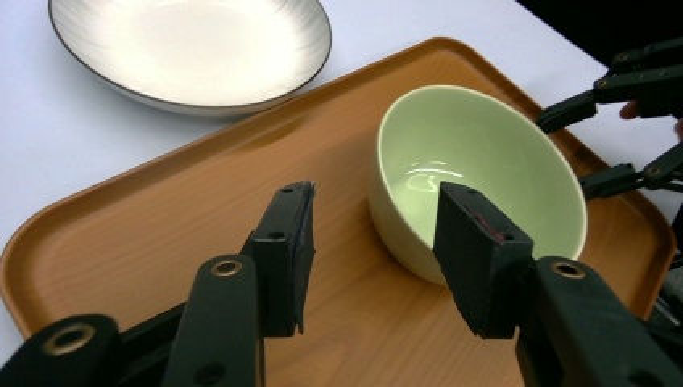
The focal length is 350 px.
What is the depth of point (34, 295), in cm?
15.9
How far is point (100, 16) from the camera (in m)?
0.242
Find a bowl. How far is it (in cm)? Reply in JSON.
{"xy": [210, 58], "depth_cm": 25.8}
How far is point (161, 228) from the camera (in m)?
0.190
